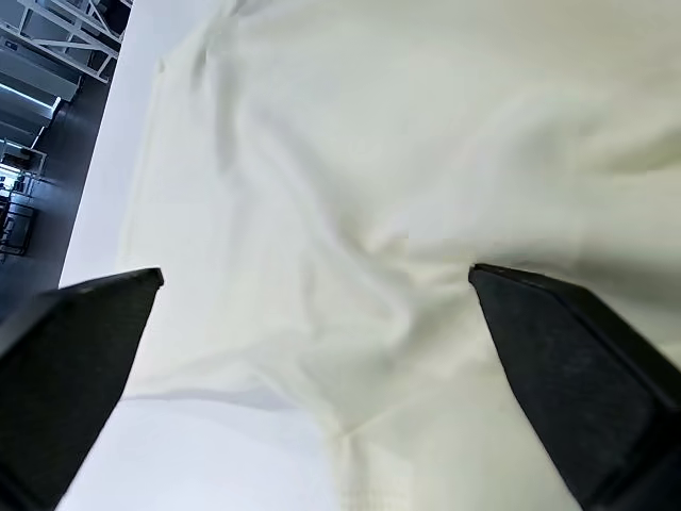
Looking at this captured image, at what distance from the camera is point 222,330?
0.642 ft

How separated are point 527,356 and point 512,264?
32 millimetres

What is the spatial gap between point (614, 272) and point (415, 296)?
0.174 feet

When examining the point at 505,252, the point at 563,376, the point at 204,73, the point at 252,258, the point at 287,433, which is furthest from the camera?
the point at 204,73

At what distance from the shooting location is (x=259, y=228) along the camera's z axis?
197mm

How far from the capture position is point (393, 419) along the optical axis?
4.44 inches

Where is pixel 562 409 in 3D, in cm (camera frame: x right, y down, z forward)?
(4.3, 2.7, 6.2)

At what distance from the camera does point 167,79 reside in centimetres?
36.9

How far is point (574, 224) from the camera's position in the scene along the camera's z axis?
0.086 meters

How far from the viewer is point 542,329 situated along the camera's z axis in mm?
66

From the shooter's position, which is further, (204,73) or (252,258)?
(204,73)

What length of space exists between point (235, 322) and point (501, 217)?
0.151 meters

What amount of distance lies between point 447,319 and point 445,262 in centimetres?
1.9

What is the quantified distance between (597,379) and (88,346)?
0.098 m

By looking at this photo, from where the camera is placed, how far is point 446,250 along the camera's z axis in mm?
108

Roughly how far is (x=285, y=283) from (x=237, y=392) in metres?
0.064

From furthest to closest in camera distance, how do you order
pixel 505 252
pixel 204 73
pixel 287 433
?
pixel 204 73 > pixel 287 433 > pixel 505 252

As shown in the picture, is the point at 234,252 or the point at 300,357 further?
the point at 234,252

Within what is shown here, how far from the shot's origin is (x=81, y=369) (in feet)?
0.216

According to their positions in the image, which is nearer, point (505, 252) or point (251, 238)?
point (505, 252)

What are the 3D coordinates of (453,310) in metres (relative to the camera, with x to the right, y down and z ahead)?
(0.037, 0.013, 0.103)

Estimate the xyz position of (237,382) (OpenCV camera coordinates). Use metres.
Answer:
(-0.055, 0.061, 0.174)

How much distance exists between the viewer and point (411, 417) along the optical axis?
10.9 cm
